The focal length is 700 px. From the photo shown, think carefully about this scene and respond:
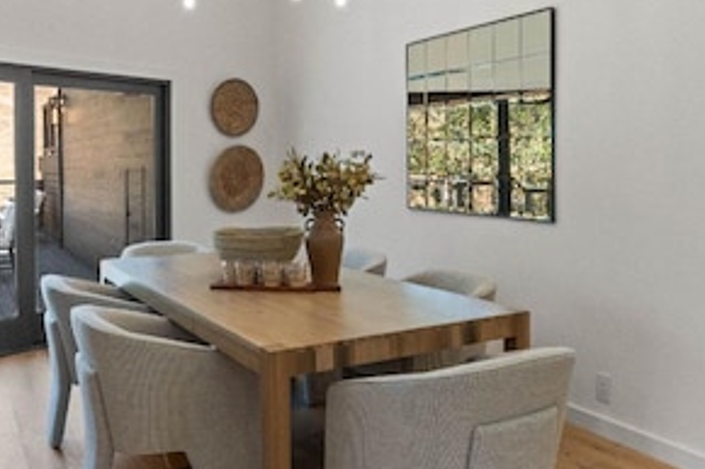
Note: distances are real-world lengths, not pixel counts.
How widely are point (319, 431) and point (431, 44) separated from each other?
7.63 feet

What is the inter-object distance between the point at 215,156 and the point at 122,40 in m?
1.15

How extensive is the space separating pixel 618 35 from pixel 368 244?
2.43 m

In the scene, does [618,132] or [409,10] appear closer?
[618,132]

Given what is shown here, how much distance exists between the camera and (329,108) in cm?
532

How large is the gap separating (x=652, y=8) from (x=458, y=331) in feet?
5.58

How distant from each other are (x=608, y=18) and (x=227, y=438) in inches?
95.0

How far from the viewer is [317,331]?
224 cm

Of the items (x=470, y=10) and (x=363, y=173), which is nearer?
(x=363, y=173)

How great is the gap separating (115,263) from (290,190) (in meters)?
1.40

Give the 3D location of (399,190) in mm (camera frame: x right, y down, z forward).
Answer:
(319, -301, 4638)

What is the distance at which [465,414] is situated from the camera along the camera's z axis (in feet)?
6.11

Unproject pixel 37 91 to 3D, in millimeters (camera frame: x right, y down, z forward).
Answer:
(-2184, -1006, 4836)

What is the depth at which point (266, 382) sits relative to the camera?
2056 mm

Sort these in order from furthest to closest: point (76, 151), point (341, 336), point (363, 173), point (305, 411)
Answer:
point (76, 151) > point (305, 411) > point (363, 173) > point (341, 336)

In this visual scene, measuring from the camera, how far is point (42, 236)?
16.2ft

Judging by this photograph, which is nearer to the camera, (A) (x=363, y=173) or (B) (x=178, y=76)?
(A) (x=363, y=173)

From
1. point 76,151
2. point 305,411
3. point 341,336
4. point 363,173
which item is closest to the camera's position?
point 341,336

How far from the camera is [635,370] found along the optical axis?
313 cm

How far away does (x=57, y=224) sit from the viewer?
5.03m

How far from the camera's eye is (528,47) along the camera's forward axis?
3.52 meters

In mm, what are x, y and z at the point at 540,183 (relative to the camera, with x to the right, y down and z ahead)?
(960, -266, 3529)

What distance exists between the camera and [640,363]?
3110 mm
